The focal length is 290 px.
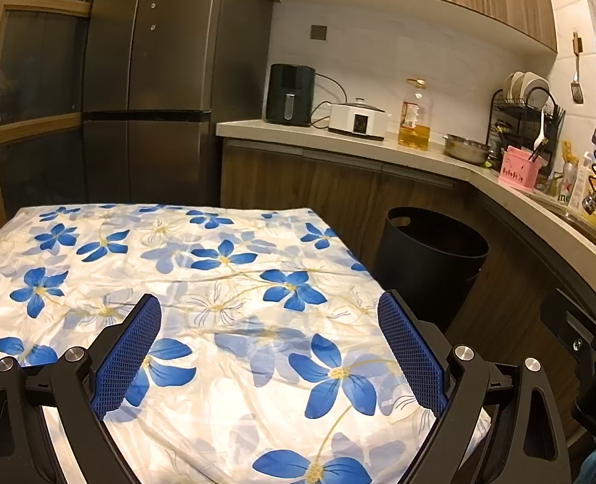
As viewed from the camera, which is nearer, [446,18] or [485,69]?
[446,18]

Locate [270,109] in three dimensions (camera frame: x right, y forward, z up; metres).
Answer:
(-0.120, 1.214, 0.619)

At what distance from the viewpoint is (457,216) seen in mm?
971

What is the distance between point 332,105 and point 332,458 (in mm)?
1258

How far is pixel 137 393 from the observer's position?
20.1 centimetres

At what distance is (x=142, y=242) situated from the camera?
42.0 centimetres

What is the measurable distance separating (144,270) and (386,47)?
1539 millimetres

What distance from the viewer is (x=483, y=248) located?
0.472 m

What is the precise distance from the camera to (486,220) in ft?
2.501

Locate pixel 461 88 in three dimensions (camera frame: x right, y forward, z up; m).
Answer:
(0.938, 1.203, 0.816)

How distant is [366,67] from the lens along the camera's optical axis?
4.149 ft

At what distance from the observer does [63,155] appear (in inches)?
38.02

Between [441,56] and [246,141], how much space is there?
3.903 ft

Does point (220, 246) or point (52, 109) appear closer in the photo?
point (220, 246)

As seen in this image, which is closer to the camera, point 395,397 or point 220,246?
point 395,397

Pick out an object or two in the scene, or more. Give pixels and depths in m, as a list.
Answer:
- flowered tablecloth (227, 332): 0.299 m

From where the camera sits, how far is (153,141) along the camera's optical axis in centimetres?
92.8

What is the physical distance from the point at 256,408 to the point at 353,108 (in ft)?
3.786
